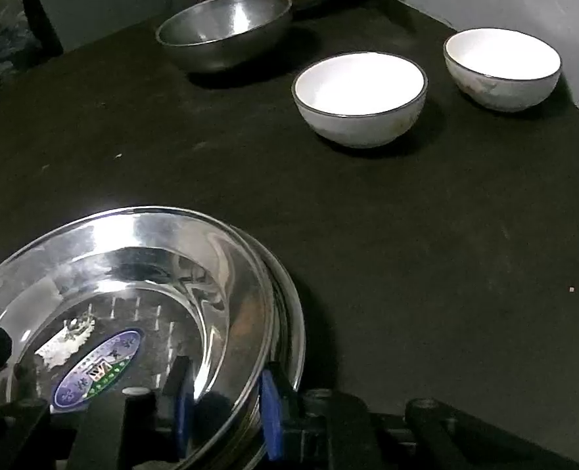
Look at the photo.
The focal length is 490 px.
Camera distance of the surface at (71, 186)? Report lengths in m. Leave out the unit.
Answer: 0.353
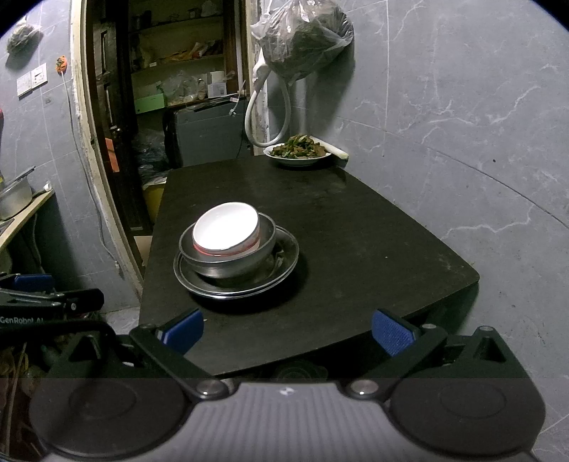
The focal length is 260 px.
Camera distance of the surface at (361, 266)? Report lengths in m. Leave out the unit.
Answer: 0.367
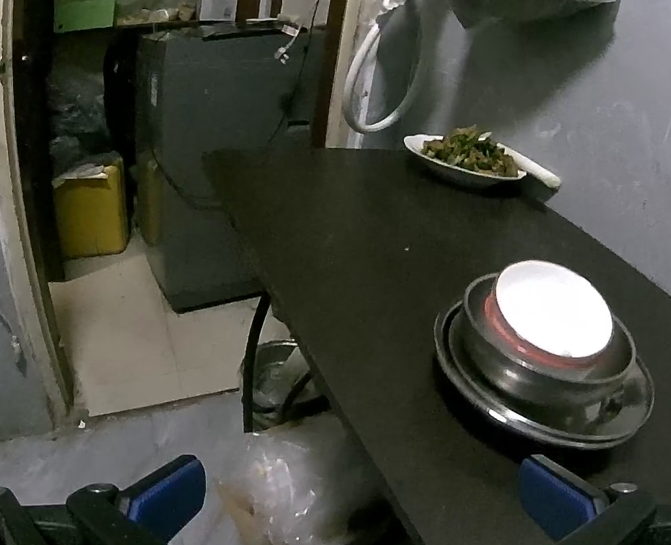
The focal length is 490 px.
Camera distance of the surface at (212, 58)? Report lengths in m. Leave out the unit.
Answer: 1.175
